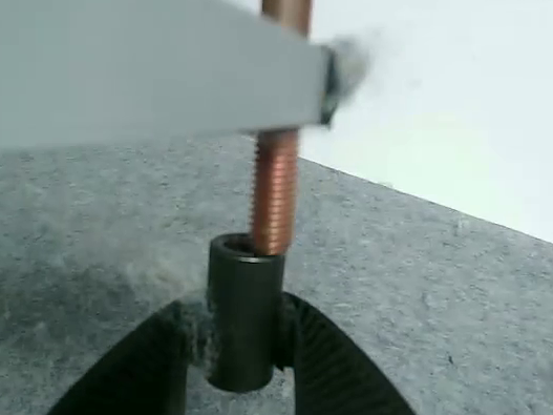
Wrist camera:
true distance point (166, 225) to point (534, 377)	0.28 m
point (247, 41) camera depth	0.07 m
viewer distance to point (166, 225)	0.39 m
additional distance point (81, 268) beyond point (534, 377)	0.05 m
